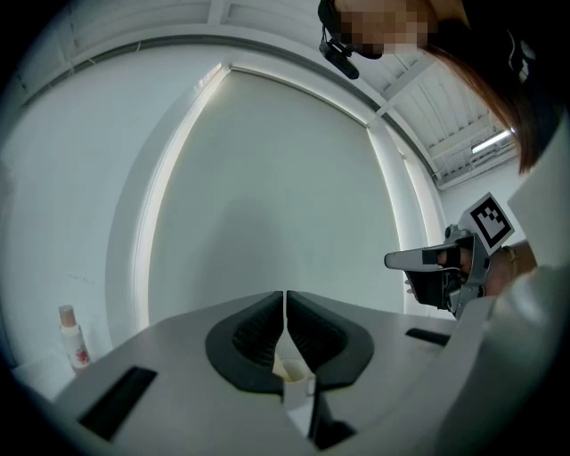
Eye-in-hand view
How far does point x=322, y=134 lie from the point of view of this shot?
834 millimetres

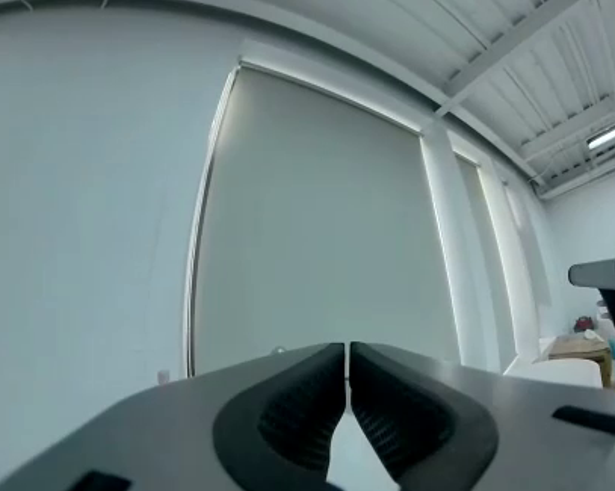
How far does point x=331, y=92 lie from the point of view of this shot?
1468 millimetres

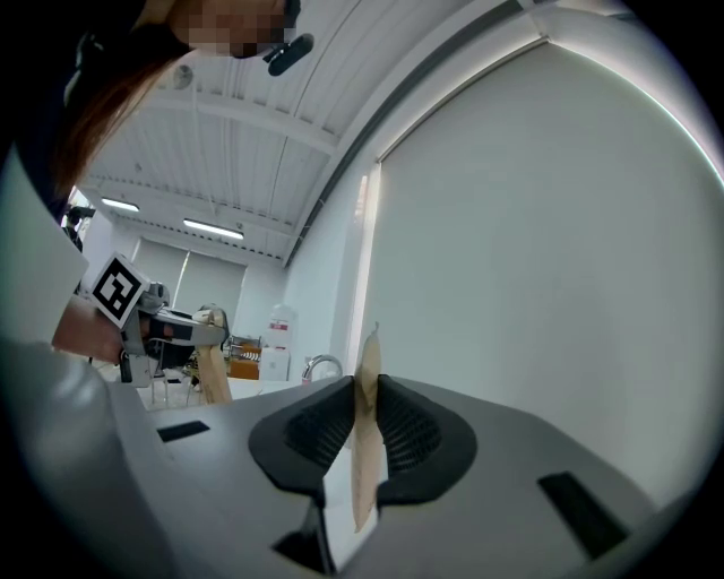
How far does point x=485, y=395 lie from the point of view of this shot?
349 millimetres

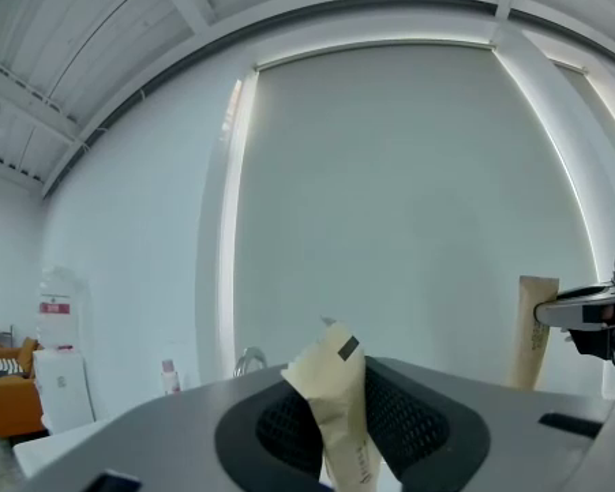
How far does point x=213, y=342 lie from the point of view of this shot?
678 millimetres

